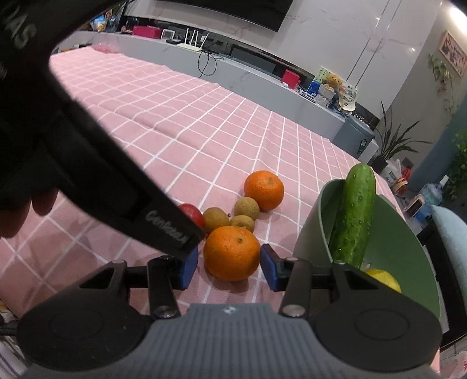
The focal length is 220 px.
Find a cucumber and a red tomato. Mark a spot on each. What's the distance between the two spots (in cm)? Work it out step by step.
Cucumber: at (350, 231), depth ≈ 16.6 cm
Red tomato: at (195, 211), depth ≈ 18.2 cm
Difference across the image ≈ 13.4 cm
Depth difference = 18.2 - 16.6 = 1.6 cm
Straight-line distance = √(difference across the image² + depth difference²) = √(13.4² + 1.6²) = 13.5 cm
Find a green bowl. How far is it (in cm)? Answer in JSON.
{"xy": [394, 250], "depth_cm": 21.2}
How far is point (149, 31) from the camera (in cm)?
144.1
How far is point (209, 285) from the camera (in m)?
0.164
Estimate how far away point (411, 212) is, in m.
1.505
